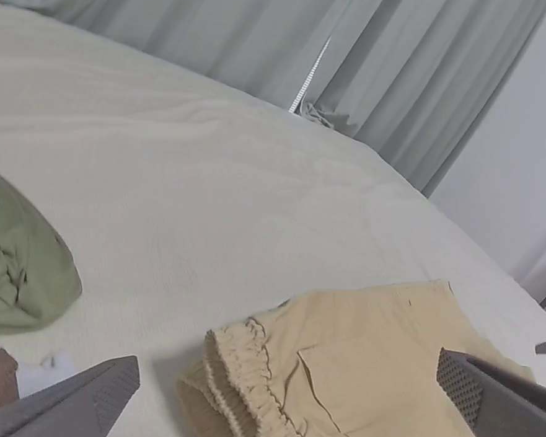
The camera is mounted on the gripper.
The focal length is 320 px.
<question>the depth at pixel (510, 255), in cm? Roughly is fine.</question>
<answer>180</answer>
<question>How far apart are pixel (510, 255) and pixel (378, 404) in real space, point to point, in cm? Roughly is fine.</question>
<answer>214</answer>
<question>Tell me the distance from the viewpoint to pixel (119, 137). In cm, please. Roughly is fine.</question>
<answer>40</answer>
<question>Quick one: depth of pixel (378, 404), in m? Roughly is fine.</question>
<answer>0.24</answer>
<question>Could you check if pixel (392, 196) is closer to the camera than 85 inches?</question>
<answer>yes</answer>
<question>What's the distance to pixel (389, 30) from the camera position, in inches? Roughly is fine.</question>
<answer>48</answer>
